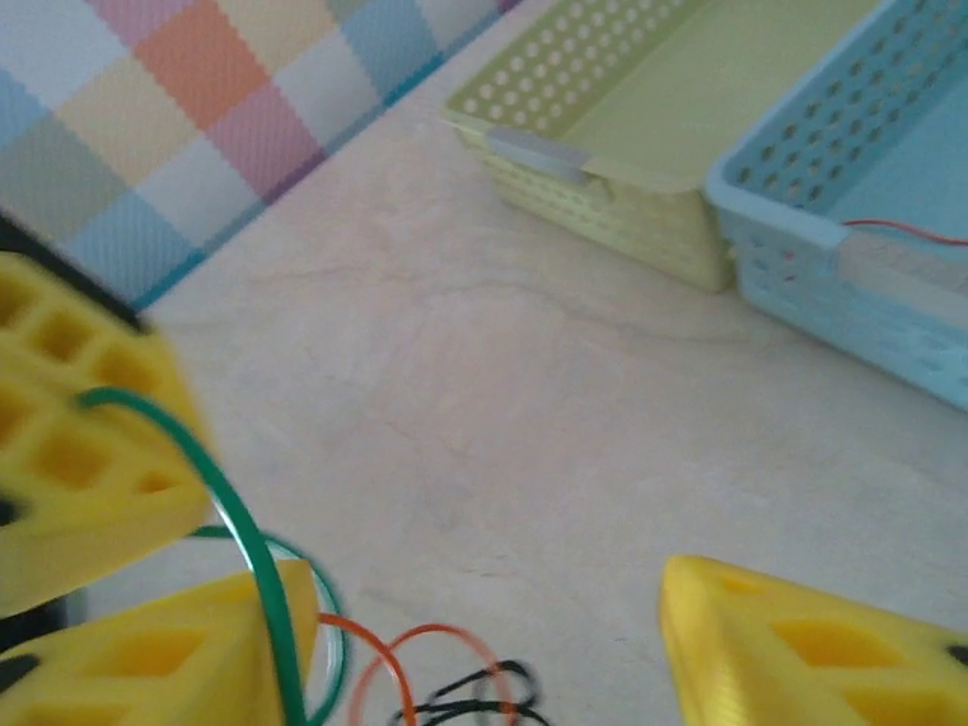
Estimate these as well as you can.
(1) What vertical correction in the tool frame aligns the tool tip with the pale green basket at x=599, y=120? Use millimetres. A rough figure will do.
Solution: Up 42 mm.
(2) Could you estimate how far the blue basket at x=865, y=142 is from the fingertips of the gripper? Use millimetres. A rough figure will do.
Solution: Around 315 mm.
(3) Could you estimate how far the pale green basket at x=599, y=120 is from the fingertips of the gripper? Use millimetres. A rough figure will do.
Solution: Around 417 mm.
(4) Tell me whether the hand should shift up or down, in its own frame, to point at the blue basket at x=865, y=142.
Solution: Up.
